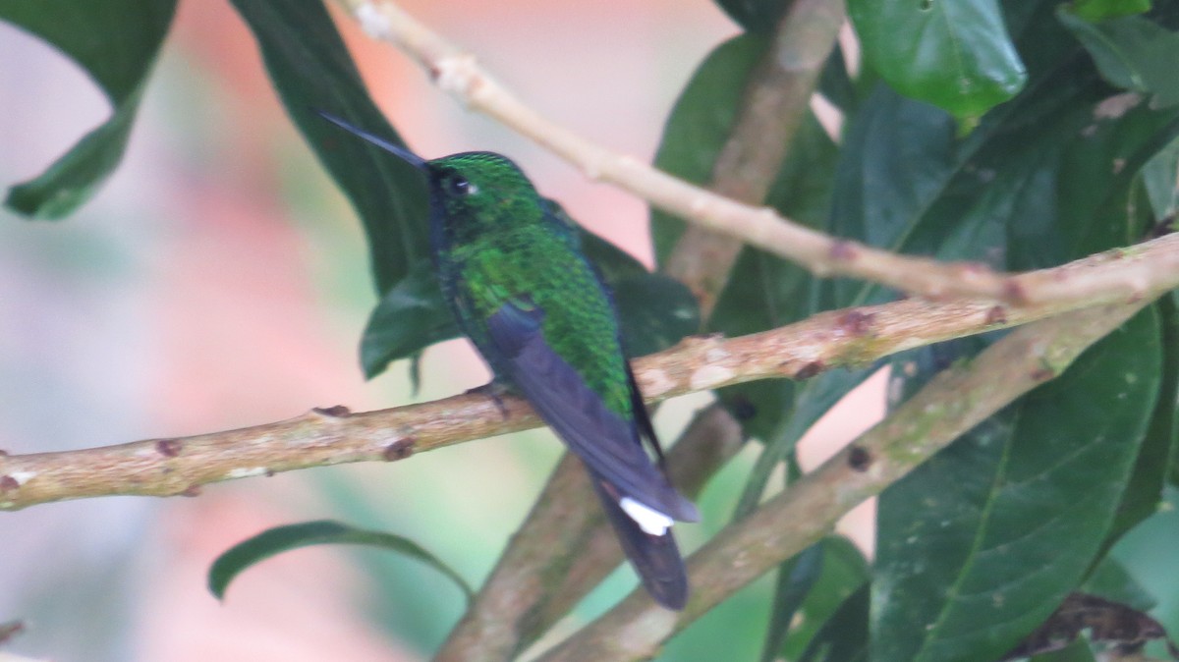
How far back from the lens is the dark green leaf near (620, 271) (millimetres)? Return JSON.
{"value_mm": 280}
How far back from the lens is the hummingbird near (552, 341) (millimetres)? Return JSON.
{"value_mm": 246}
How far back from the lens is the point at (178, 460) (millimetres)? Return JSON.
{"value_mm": 198}
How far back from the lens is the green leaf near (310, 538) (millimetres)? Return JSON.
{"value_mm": 273}
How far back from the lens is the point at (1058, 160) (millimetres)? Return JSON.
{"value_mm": 258}
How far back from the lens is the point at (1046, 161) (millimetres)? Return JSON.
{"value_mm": 260}
